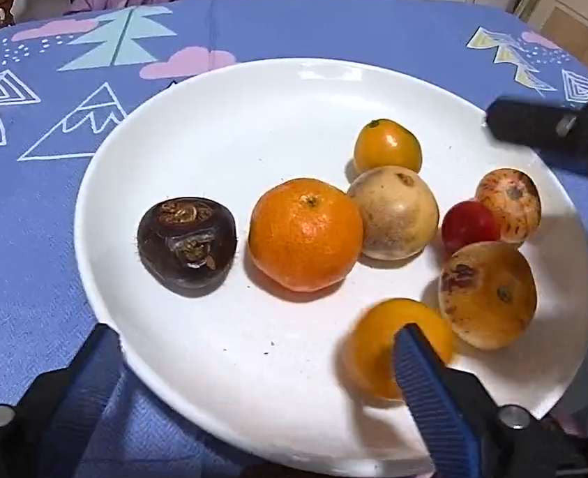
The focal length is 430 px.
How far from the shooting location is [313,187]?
170 mm

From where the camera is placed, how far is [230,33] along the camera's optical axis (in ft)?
1.180

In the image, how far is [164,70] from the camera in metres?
0.311

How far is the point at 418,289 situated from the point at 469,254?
4.0cm

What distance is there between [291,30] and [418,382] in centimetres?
36.3

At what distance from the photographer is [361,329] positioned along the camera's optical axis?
0.486 ft

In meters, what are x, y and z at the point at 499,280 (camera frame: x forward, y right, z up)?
(0.154, 0.080, -0.017)

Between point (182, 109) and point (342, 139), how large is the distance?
0.326 feet

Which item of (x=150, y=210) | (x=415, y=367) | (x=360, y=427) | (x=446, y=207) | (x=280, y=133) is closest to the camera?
(x=415, y=367)

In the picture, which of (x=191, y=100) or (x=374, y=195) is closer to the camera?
(x=374, y=195)

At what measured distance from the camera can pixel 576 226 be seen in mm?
197

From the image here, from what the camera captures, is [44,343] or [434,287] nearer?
[44,343]

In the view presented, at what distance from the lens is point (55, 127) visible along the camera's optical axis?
258 mm

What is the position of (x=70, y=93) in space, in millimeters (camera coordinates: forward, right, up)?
(286, -171, 112)

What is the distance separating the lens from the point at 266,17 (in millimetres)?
390

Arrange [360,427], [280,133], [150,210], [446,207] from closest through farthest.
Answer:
[360,427] < [150,210] < [446,207] < [280,133]

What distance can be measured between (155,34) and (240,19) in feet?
0.284

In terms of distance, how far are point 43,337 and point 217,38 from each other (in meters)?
0.297

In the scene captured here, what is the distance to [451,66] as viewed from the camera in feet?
1.230

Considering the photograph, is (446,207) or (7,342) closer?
(7,342)

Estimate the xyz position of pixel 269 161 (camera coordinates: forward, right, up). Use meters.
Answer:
(0.242, -0.014, 0.044)

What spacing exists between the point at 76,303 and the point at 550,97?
1.487ft

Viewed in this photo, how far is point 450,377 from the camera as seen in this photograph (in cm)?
9.0
